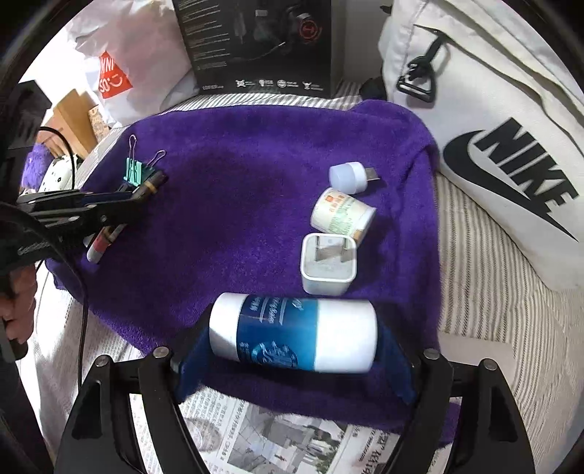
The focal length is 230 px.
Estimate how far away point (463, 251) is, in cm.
14.0
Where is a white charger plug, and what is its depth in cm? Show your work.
Location: (329, 255)
Edges: (300, 263), (356, 266)
Size in pixels = sqrt((356 - 300)**2 + (266 - 263)**2) = 56 px
True size ~ 2.8 cm
Depth = focal length * true size / size in pixels = 230 * 2.8 / 56 = 11.5 cm
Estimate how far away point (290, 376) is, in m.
0.105
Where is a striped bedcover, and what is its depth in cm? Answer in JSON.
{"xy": [477, 257], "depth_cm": 13.7}
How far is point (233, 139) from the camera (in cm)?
19.4
